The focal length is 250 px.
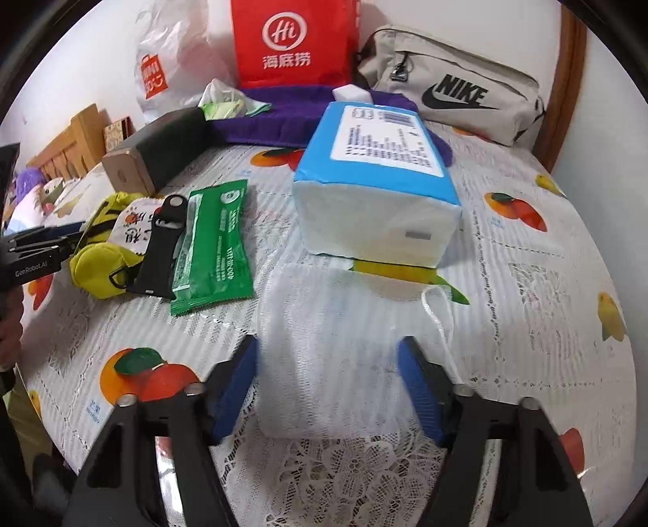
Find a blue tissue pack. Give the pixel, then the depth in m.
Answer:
[377, 183], 0.114 m

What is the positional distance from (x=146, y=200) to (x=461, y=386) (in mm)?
241

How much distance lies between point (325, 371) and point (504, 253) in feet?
0.54

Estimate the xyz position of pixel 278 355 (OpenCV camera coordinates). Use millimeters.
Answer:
(-26, 40, 119)

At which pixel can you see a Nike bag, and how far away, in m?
(458,89), 0.292 m

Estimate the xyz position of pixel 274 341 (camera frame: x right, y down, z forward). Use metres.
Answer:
(-0.028, 0.034, 0.123)

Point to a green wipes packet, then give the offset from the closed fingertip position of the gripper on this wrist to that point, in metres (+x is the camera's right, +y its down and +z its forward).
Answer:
(215, 243), offset (-0.077, -0.058, 0.024)

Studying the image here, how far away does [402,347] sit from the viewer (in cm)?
10.9

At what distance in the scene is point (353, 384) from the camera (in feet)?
0.36

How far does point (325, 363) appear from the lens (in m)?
0.12

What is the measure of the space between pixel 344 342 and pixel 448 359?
0.06m

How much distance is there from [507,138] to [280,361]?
0.52 metres

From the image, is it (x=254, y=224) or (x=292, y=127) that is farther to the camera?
(x=292, y=127)

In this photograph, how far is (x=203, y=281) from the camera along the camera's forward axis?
13.6 cm

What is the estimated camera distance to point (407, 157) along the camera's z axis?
0.13 metres

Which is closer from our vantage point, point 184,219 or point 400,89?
point 184,219

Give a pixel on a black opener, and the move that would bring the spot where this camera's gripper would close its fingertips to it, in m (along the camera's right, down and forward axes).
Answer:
(162, 243), offset (-0.118, -0.059, 0.016)

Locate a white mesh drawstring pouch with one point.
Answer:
[332,349]

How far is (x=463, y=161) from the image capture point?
25.9cm

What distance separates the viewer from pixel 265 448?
89 mm

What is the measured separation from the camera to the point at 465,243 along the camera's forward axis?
0.17m
